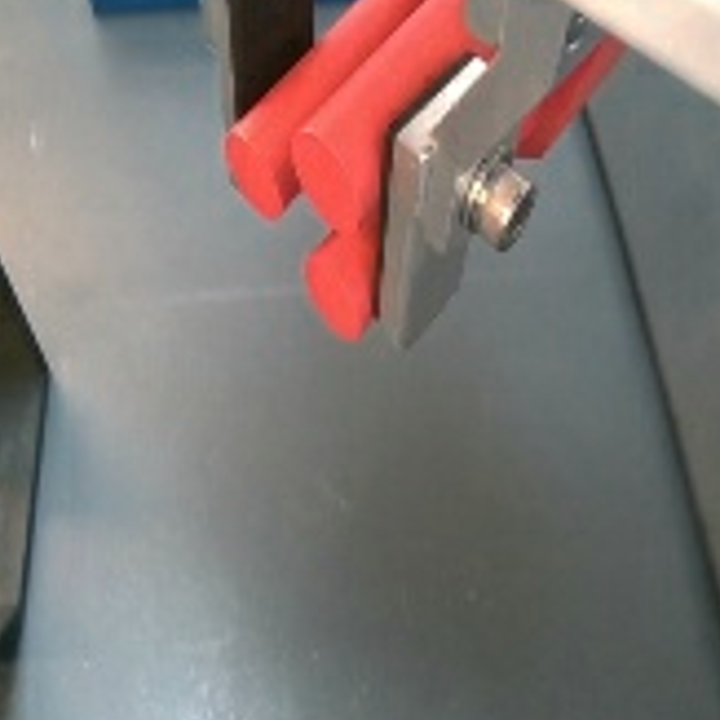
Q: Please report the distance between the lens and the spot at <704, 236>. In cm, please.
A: 28.6 centimetres.
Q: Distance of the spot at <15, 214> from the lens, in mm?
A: 307 millimetres.
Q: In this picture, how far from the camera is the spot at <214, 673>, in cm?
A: 23.4 centimetres.
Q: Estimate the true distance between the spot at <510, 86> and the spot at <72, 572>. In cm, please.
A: 20.9 centimetres.
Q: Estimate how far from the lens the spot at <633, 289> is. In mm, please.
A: 310 millimetres.
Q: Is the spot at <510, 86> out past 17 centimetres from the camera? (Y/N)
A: N.
